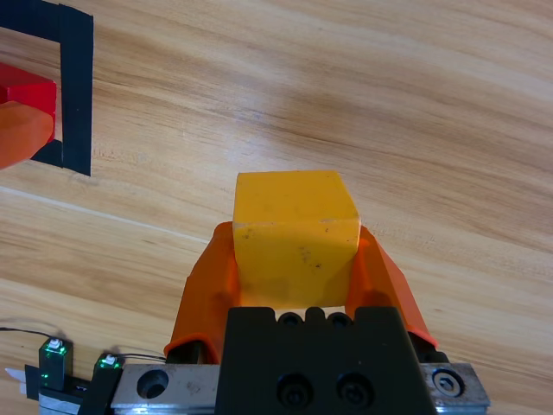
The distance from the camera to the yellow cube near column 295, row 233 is 11.9 centimeters.
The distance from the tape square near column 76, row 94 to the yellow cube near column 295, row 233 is 18.5 centimeters.
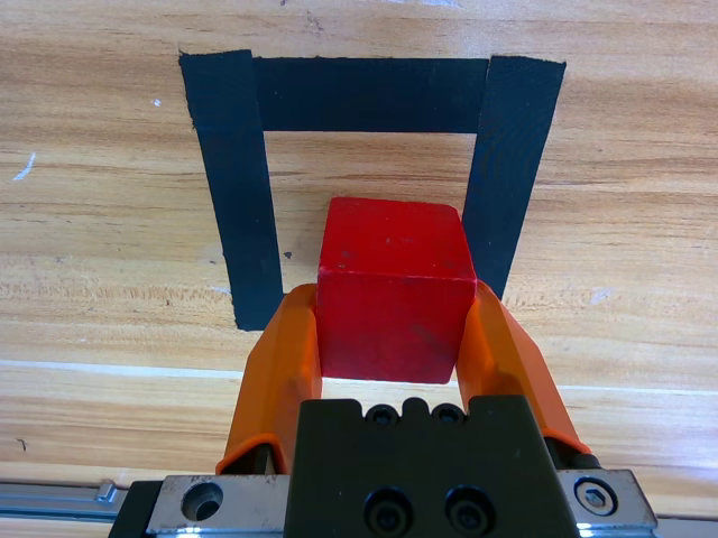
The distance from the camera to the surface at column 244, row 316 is 17.6 centimeters.
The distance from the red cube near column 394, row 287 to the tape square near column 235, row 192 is 6.4 centimeters.
